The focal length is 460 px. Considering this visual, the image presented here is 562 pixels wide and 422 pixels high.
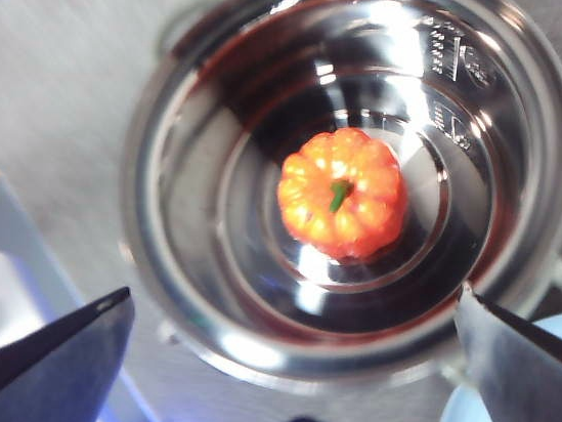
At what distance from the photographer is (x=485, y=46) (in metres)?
0.241

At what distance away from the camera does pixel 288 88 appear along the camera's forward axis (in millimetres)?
330

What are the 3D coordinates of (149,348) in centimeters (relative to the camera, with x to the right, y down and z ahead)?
(-10.7, 11.3, 38.3)

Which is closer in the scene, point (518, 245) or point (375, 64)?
point (518, 245)

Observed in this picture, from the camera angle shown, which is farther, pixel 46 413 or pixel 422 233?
pixel 422 233

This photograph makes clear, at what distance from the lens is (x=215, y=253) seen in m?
0.318

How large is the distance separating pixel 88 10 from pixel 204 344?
17.78 inches

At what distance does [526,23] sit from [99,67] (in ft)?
1.368

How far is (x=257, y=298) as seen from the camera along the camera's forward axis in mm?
319

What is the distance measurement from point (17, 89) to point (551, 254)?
541mm

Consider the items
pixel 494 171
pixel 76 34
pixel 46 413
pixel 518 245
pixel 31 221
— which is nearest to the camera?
pixel 46 413

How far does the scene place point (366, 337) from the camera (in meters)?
0.211

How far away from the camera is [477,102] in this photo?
10.73 inches

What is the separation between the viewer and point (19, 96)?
1.691ft

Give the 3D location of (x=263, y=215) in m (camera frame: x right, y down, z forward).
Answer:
(-0.013, 0.004, 0.352)

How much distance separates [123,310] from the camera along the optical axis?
112 millimetres

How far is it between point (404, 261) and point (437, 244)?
2.5 centimetres
